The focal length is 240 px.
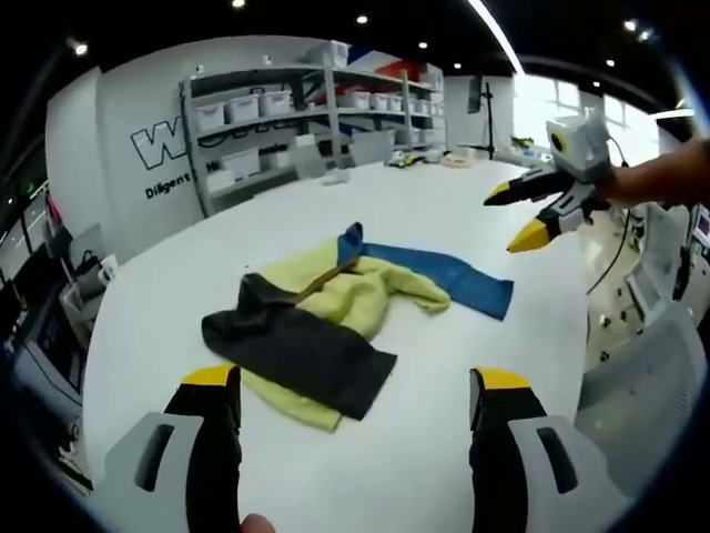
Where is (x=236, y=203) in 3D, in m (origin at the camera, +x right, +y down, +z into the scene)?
(-1.335, -0.677, 2.255)

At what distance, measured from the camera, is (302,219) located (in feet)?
2.15

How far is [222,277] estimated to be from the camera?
0.43 metres

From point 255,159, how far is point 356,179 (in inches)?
63.42

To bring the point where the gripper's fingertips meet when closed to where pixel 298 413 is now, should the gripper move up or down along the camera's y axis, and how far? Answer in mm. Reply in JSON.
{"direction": "down", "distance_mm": 95}

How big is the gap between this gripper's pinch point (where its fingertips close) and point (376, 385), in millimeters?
121

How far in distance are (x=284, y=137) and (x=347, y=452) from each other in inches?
122.09

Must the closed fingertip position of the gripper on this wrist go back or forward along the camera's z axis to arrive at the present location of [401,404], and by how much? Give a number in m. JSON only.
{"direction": "forward", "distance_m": 0.078}

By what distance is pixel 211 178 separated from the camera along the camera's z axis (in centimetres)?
162.3

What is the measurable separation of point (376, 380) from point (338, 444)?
8.0cm

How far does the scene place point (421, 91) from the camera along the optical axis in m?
3.52

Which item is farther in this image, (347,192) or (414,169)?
(414,169)

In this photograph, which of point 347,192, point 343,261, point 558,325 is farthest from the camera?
point 347,192

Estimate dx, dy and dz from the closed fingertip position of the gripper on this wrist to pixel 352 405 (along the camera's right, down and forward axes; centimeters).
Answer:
(-0.5, 8.5, 7.7)

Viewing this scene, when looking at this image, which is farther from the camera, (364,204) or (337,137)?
(337,137)

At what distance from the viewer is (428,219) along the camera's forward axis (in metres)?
0.57

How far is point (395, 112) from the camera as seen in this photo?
290.5 cm

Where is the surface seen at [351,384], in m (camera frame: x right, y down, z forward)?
(-0.009, 0.122, 0.222)

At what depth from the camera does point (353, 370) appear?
236 millimetres

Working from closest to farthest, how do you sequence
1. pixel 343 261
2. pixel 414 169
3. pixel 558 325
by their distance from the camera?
pixel 558 325 → pixel 343 261 → pixel 414 169

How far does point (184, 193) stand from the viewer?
1.88 m

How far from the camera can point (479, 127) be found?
13.192 ft

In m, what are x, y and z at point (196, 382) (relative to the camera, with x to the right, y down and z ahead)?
(-0.068, 0.049, 0.072)

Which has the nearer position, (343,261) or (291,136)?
(343,261)

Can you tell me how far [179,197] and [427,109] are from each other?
13.388ft

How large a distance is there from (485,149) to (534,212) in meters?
1.55

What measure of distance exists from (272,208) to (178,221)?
76.92 inches
